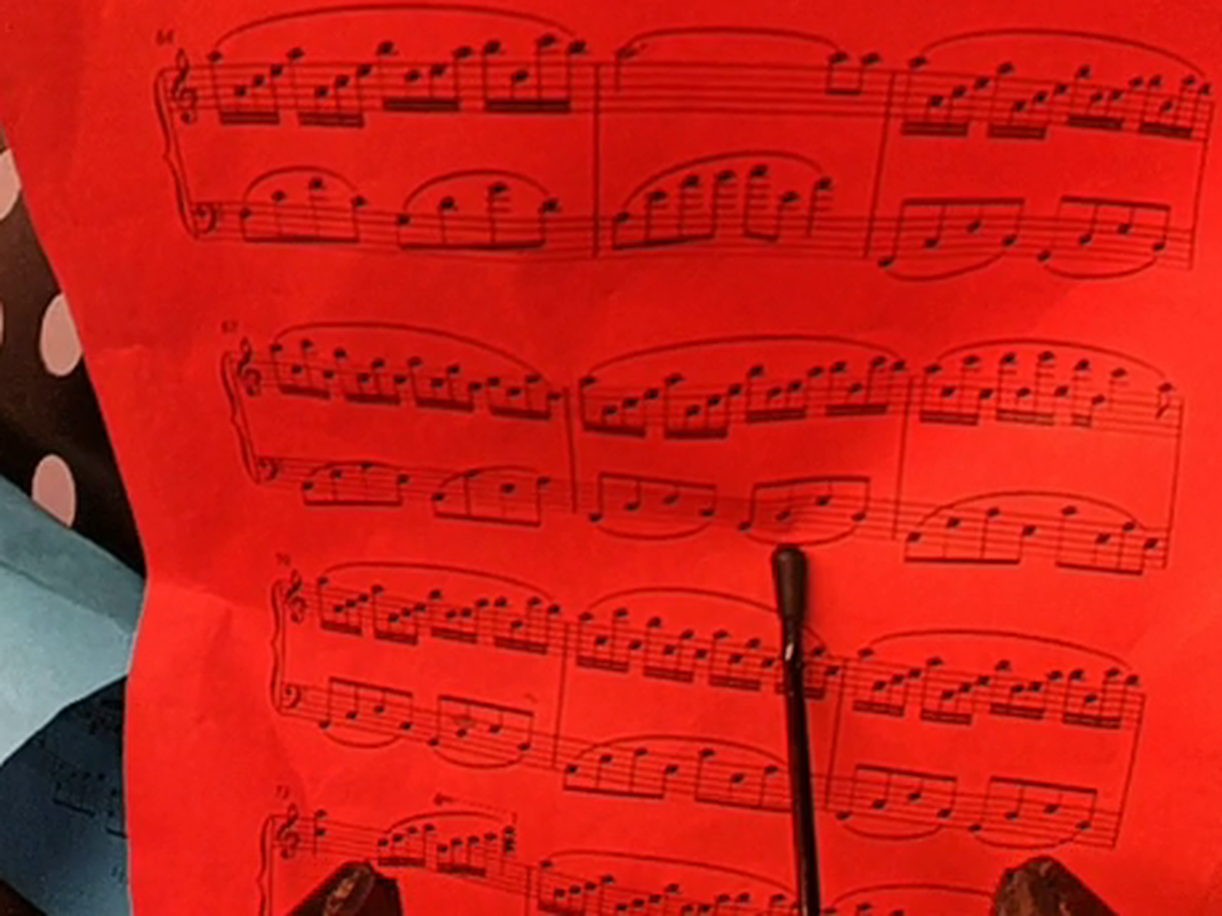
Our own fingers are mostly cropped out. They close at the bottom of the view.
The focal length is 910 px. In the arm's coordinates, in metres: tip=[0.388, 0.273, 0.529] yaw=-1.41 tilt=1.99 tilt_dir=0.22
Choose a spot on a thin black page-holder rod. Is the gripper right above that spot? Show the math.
Thin black page-holder rod: pixel (802, 792)
Where the gripper would land: (697, 913)
Offset right in the picture ≈ 0.017 m
Offset up in the picture ≈ 0.047 m
Picture right, in the arm's axes = (cos(yaw), sin(yaw)) = (cos(-1.41), sin(-1.41)) = (0.160, -0.987)
Picture up, in the arm's axes = (-sin(yaw), cos(yaw)) = (0.987, 0.160)
Move = offset right × picture right + offset up × picture up = 0.017 × (0.160, -0.987) + 0.047 × (0.987, 0.160) = (0.049, -0.009) m
Target = tip + move = (0.388, 0.273) + (0.049, -0.009) = (0.437, 0.264) m
Distance to move = √(0.049² + (-0.009)²) = 0.050 m
Lined up (within 0.02 m)? 0.050 ≥ 0.02, so no
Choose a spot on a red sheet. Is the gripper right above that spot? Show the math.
Red sheet: pixel (720, 342)
Where the gripper would land: (697, 913)
Offset right in the picture ≈ -0.005 m (as if seen from straight overhead; perspective puts the point's pixel right of the landing spot)
Offset up in the picture ≈ 0.041 m
Picture right, in the arm's axes = (cos(yaw), sin(yaw)) = (cos(-1.41), sin(-1.41)) = (0.160, -0.987)
Picture up, in the arm's axes = (-sin(yaw), cos(yaw)) = (0.987, 0.160)
Move = offset right × picture right + offset up × picture up = -0.005 × (0.160, -0.987) + 0.041 × (0.987, 0.160) = (0.040, 0.011) m
Target = tip + move = (0.388, 0.273) + (0.040, 0.011) = (0.428, 0.284) m
Distance to move = √(0.040² + 0.011²) = 0.041 m
Lined up (within 0.02 m)? 0.041 ≥ 0.02, so no
